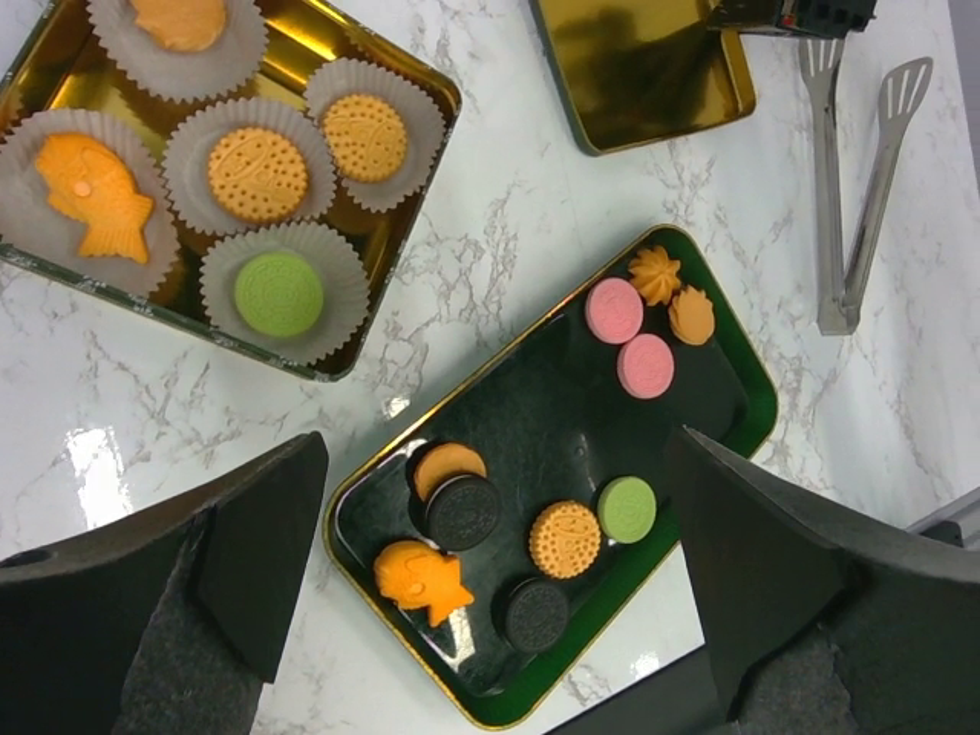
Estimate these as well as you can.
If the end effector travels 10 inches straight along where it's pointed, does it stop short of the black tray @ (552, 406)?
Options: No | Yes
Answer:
No
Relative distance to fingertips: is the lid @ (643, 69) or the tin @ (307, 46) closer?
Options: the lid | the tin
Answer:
the tin
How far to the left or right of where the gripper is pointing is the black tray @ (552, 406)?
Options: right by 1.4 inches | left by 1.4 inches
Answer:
right by 1.4 inches
